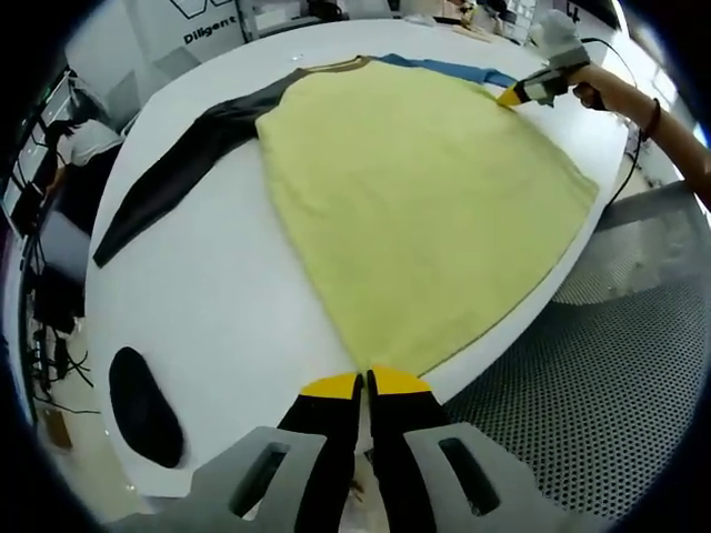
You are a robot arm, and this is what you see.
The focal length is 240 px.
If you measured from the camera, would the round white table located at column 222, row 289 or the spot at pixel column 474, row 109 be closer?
It's the round white table located at column 222, row 289.
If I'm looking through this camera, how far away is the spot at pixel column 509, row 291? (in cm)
Maybe 13.9 centimetres.
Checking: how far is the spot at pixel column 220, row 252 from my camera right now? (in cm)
15.8 centimetres.
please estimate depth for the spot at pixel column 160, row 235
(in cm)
It's roughly 16.8 centimetres from the lens.
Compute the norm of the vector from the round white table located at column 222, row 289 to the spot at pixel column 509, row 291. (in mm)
Just about 201 millimetres.
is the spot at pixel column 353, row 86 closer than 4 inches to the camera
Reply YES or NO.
NO.
